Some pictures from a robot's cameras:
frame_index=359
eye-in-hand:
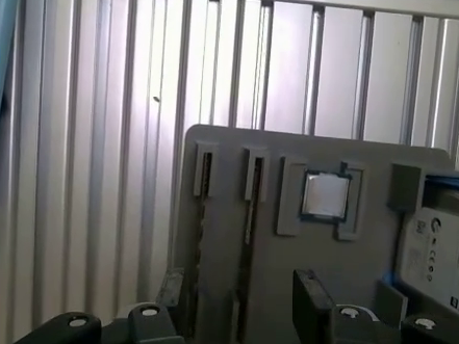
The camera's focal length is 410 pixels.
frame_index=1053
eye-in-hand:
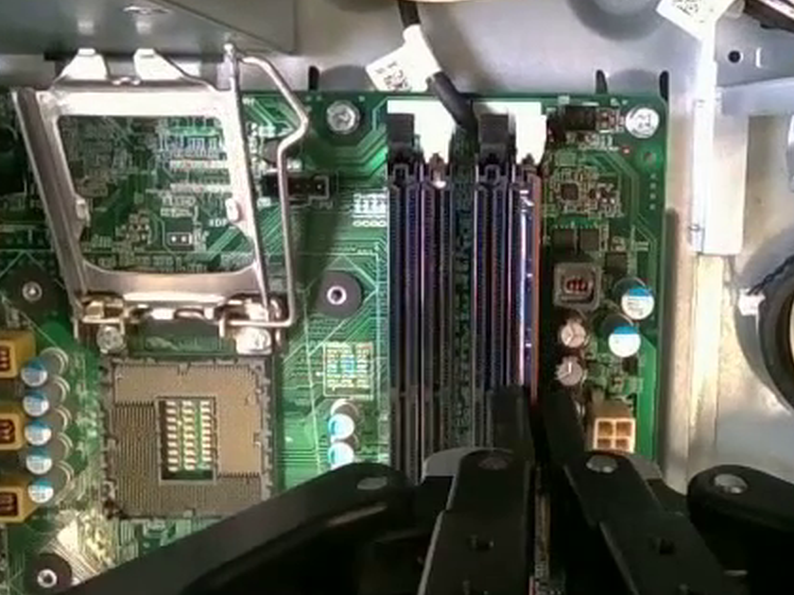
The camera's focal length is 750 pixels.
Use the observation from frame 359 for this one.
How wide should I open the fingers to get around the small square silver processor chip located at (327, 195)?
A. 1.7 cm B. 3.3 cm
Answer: B.
